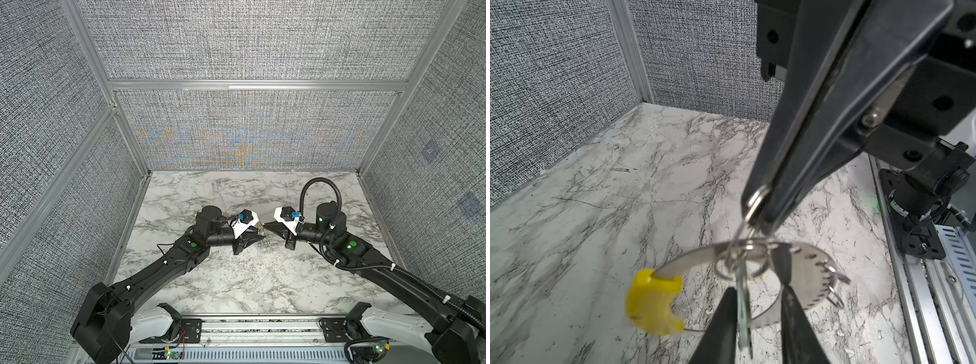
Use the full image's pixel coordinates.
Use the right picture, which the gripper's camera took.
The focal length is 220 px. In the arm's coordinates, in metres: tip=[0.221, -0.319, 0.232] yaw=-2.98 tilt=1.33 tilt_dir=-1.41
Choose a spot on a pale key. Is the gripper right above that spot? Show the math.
Pale key: pixel (743, 311)
Going straight down, the gripper lands at: (755, 300)
Offset right in the picture ≈ -0.004 m
Offset up in the picture ≈ -0.008 m
Picture right, in the arm's axes = (cos(yaw), sin(yaw)) = (cos(-2.98), sin(-2.98)) = (-0.987, -0.161)
Picture up, in the arm's axes = (-sin(yaw), cos(yaw)) = (0.161, -0.987)
Move = offset right × picture right + offset up × picture up = -0.004 × (-0.987, -0.161) + (-0.008) × (0.161, -0.987) = (0.003, 0.009) m
New position = tip + move = (0.221, -0.319) + (0.003, 0.009) = (0.224, -0.310) m
Length of the move = √(0.003² + 0.009²) = 0.009 m
Lined up (within 0.02 m)? 0.009 < 0.02, so yes
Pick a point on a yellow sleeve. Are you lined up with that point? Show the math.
Yellow sleeve: pixel (652, 301)
Going straight down, the gripper lands at: (755, 300)
Offset right in the picture ≈ -0.048 m
Offset up in the picture ≈ 0.003 m
Picture right, in the arm's axes = (cos(yaw), sin(yaw)) = (cos(-2.98), sin(-2.98)) = (-0.987, -0.161)
Picture up, in the arm's axes = (-sin(yaw), cos(yaw)) = (0.161, -0.987)
Move = offset right × picture right + offset up × picture up = -0.048 × (-0.987, -0.161) + 0.003 × (0.161, -0.987) = (0.048, 0.005) m
New position = tip + move = (0.221, -0.319) + (0.048, 0.005) = (0.269, -0.314) m
Length of the move = √(0.048² + 0.005²) = 0.048 m
Lined up (within 0.02 m)? 0.048 ≥ 0.02, so no
